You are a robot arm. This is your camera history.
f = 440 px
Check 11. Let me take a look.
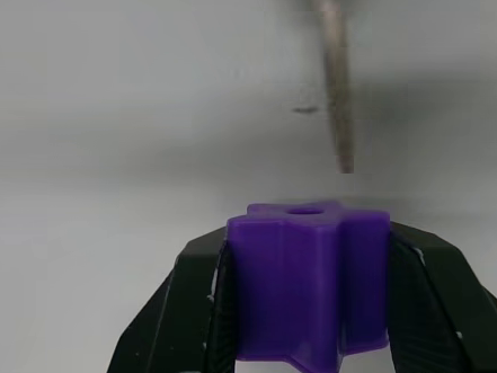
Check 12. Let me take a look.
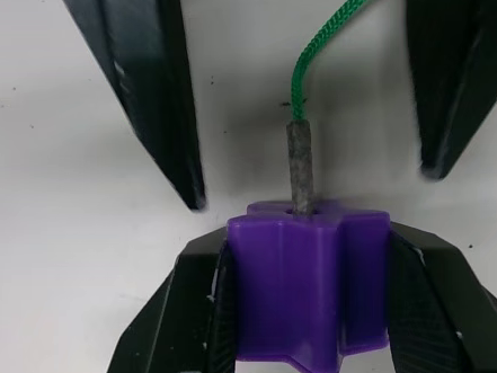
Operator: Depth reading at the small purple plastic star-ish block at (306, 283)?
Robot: Around 3.1 inches.
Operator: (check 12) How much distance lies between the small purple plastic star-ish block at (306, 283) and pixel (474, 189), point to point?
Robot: About 2.1 inches.
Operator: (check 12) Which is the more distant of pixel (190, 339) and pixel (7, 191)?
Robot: pixel (7, 191)
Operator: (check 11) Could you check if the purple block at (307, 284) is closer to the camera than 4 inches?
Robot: yes
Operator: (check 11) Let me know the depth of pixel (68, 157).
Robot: It's about 4.7 inches away.
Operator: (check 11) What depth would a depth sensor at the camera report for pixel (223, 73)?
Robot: Approximately 4.5 inches.
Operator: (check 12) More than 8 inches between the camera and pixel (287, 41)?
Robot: no
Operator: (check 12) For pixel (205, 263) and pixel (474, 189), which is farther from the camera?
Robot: Pixel (474, 189) is farther.
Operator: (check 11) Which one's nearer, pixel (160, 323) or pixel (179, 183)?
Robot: Pixel (160, 323) is nearer.
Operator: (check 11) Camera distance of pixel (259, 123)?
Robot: That's 4.5 inches.
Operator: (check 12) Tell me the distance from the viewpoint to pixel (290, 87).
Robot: It's 4.1 inches away.
